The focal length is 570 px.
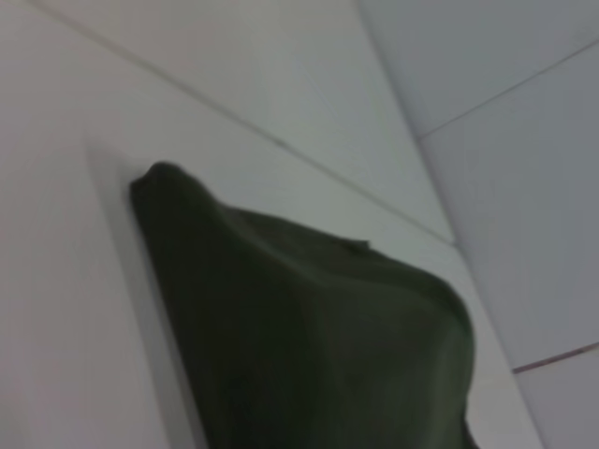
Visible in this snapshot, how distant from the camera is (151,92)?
33.2cm

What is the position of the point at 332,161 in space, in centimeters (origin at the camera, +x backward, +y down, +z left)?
(-53.7, -6.3, -3.7)

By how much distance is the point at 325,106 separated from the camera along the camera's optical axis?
1.937ft

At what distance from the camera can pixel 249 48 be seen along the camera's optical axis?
487 millimetres

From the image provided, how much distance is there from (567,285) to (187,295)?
24.76 inches

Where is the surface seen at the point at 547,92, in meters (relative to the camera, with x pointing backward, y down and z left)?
(-0.791, -0.187, -0.349)

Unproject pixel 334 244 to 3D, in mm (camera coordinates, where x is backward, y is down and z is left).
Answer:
(-412, 12, -30)

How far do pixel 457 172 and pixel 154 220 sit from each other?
0.650 meters

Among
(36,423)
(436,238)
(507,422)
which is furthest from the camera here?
(436,238)

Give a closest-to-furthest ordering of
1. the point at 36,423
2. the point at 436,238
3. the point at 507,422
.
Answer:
the point at 36,423 < the point at 507,422 < the point at 436,238

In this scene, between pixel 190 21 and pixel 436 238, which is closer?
pixel 190 21

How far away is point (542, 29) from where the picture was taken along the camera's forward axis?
807 mm

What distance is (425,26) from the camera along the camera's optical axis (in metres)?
0.902

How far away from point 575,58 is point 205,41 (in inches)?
22.75

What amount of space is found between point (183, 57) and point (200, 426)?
24.6 centimetres

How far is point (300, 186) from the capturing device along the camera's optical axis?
0.450 metres

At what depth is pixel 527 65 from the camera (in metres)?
0.810

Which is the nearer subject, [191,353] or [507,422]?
[191,353]

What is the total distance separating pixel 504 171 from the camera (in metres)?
0.804

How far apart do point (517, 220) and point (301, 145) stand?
1.388ft

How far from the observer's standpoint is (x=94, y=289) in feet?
0.745

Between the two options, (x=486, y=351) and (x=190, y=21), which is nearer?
(x=190, y=21)

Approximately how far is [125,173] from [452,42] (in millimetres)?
728
